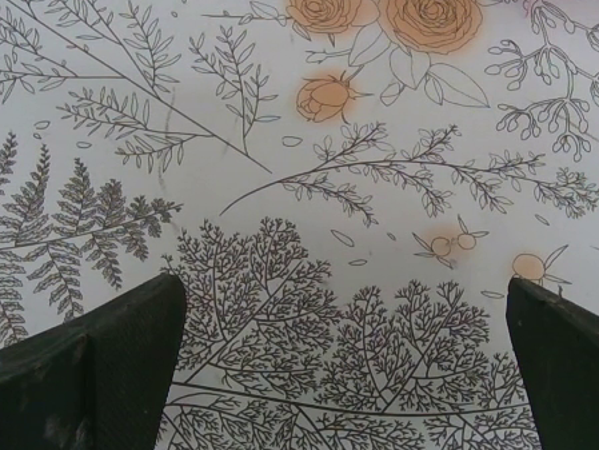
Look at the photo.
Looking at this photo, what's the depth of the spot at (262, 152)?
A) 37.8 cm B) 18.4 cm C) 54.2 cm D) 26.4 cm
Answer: B
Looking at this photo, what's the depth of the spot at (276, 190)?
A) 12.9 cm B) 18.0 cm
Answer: B
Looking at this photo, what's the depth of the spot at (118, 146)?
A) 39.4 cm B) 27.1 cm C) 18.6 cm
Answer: C
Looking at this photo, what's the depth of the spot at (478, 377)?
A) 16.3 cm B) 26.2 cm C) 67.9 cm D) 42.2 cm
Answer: A
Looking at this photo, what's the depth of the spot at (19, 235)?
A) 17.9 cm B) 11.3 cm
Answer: A
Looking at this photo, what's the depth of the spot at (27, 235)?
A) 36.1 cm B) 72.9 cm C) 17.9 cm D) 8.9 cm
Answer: C
